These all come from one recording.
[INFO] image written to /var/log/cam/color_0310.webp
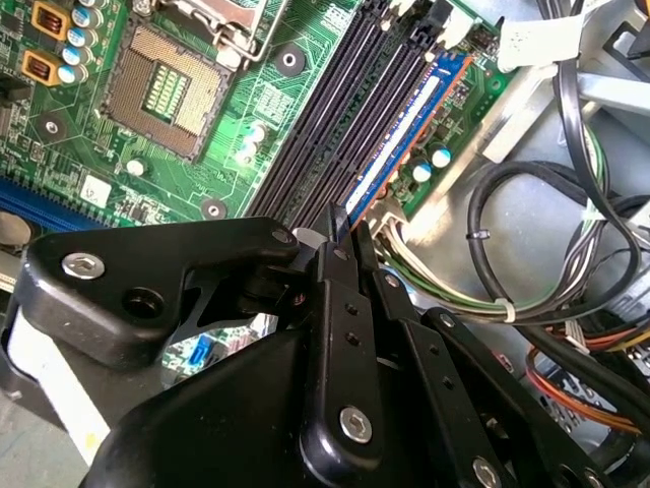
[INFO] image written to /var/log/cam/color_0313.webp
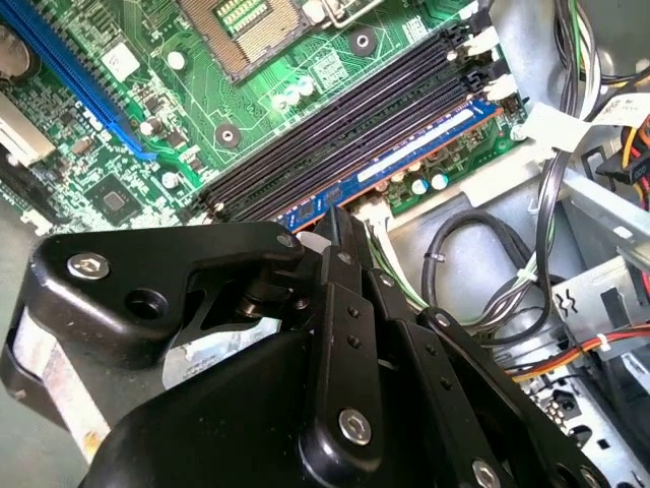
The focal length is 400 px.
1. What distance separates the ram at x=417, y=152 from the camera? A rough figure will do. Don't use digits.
One hundred sixty-seven millimetres.
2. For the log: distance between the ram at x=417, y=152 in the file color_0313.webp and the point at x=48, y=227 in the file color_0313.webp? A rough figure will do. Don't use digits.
One hundred ninety-six millimetres.
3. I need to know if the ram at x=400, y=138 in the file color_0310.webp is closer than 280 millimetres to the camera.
Yes.
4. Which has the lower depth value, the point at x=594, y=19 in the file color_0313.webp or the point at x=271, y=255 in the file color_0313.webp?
The point at x=271, y=255 in the file color_0313.webp.
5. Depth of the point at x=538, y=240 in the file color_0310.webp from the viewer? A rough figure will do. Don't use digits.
Two hundred eight millimetres.
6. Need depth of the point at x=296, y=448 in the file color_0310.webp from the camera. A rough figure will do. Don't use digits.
Sixty-two millimetres.
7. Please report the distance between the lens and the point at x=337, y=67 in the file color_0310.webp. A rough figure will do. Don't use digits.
One hundred fifty-six millimetres.
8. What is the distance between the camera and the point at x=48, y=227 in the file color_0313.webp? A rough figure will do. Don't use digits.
Two hundred sixteen millimetres.
